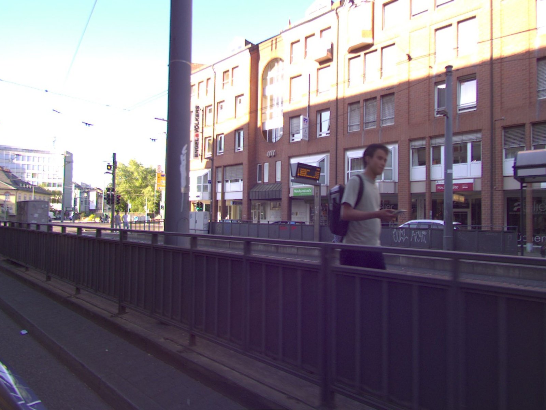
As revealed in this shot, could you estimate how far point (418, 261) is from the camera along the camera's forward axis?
32.8ft

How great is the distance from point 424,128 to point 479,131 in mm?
2974

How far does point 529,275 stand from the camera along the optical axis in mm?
8223

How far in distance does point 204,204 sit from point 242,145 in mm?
13249

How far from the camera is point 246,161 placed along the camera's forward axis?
31.7 metres

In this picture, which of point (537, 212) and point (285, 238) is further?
point (285, 238)

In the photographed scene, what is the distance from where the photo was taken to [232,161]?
33.0 m

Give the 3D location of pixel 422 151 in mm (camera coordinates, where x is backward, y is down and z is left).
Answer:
(-24232, -3746, -10717)

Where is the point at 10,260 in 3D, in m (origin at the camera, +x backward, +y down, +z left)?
(-7.72, 1.21, 5.91)

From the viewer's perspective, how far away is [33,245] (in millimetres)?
6502

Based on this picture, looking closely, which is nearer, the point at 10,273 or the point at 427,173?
the point at 10,273

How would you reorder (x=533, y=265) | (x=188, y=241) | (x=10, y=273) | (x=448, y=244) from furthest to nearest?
(x=188, y=241)
(x=448, y=244)
(x=533, y=265)
(x=10, y=273)

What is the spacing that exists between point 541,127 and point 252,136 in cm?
2160

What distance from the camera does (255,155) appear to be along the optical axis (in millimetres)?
32197

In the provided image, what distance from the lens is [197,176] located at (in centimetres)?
3581

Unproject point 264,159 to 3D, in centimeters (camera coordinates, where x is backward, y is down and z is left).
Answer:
(-3143, -410, 74)

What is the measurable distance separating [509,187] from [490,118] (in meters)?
3.80

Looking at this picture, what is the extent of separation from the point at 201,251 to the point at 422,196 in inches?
667

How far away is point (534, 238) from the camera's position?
9.96 metres

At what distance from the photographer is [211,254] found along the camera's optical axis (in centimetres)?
1338

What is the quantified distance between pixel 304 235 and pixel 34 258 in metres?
11.0

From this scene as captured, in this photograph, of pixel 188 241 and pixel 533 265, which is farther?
pixel 188 241

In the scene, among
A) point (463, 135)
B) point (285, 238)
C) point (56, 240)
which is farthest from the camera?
point (463, 135)
